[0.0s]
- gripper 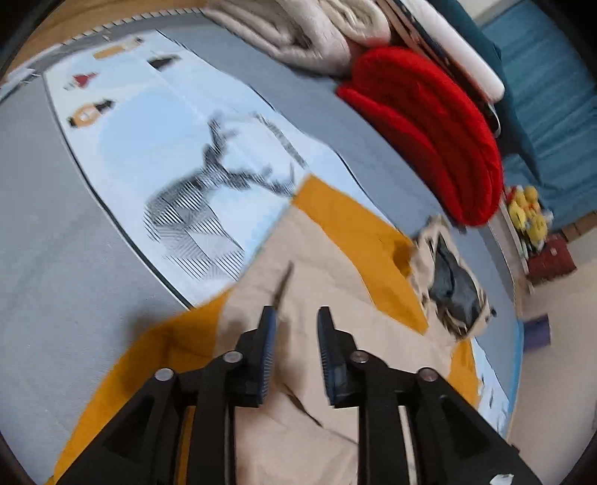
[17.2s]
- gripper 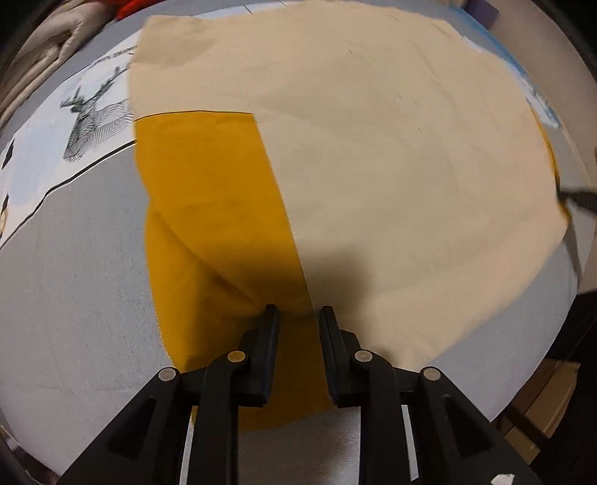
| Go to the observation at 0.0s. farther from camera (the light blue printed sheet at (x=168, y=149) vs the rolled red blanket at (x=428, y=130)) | rolled red blanket |
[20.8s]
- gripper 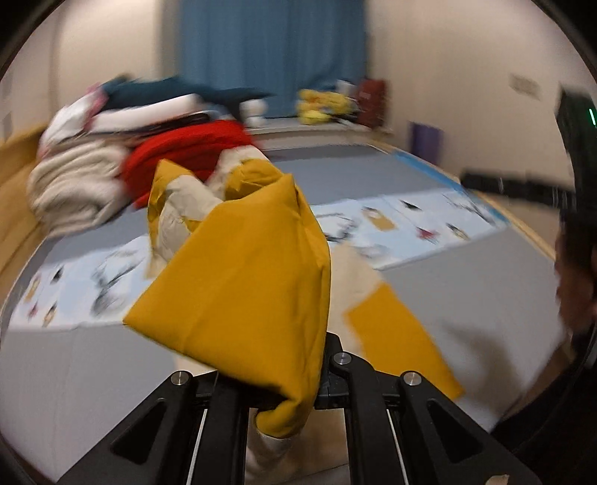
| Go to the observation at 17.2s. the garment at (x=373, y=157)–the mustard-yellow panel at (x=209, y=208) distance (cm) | 11 |
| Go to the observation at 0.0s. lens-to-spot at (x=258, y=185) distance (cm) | 27 |
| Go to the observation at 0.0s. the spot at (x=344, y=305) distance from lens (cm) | 23 |
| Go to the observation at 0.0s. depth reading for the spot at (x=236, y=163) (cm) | 26 |
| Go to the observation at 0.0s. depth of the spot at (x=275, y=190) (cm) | 28 |
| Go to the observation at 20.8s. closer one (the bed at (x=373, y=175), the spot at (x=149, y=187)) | spot at (x=149, y=187) |
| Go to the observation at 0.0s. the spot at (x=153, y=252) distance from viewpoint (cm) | 18 |
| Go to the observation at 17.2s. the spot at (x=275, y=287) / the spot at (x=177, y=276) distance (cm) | 5 |
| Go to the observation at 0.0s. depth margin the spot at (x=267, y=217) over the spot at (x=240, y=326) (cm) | 8 |
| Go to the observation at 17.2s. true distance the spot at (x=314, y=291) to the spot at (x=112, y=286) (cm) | 14 |
